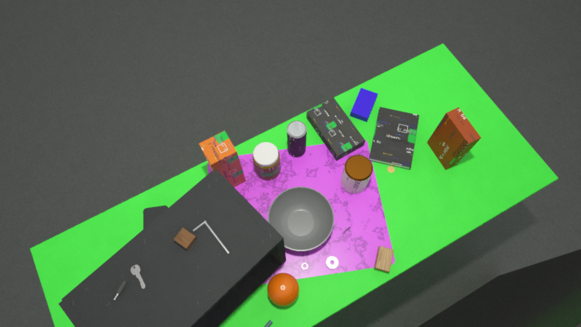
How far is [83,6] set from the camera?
2391 mm

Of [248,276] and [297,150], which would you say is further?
[297,150]

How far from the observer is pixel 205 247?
2.873ft

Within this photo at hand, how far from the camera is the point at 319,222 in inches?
45.57

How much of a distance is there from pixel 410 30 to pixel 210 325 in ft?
6.146

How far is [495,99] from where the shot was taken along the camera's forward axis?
6.982ft

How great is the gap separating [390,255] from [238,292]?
402 millimetres

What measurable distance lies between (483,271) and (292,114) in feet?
3.645

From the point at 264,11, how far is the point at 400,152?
57.77 inches

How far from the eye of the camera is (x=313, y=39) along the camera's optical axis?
228.4 centimetres

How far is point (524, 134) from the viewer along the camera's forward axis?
205.2 cm

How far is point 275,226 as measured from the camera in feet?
3.722

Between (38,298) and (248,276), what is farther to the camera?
(38,298)

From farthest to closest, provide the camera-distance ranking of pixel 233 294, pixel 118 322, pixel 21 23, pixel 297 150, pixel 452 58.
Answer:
pixel 21 23
pixel 452 58
pixel 297 150
pixel 233 294
pixel 118 322

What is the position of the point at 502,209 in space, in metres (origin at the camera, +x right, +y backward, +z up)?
(0.585, -1.177, -0.126)

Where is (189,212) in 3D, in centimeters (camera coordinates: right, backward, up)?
(-21.5, -90.5, -10.4)

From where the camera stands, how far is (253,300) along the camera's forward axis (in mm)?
1093
